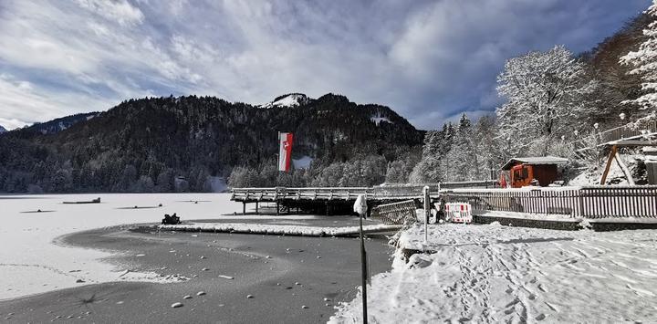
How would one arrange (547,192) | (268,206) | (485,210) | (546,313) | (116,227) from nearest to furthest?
(546,313), (547,192), (485,210), (116,227), (268,206)

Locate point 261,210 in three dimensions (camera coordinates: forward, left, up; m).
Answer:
(45.34, 8.77, -6.32)

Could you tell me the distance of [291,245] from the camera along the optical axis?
661 inches

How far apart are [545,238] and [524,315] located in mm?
6989

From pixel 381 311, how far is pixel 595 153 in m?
28.9

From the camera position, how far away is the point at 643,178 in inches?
832

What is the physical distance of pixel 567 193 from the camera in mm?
13719

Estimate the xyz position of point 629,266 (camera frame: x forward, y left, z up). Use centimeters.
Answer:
(779, -675, -233)

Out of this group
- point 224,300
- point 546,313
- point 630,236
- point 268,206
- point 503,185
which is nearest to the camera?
point 546,313

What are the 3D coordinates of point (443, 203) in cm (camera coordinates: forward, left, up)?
(1780, -588, -215)

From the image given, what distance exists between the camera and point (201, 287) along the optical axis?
916 cm

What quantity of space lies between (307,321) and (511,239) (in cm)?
805

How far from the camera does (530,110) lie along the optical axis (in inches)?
1272

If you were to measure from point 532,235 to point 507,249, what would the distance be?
120 inches

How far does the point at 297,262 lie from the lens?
1264cm

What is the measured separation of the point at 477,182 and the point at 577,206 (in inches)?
737

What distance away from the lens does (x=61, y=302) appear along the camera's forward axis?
7.97 m

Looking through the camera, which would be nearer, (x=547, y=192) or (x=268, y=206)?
(x=547, y=192)

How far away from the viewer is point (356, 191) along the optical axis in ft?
121

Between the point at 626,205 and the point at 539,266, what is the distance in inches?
286

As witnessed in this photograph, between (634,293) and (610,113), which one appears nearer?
(634,293)

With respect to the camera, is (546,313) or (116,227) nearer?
(546,313)

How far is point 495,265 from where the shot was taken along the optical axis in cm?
859
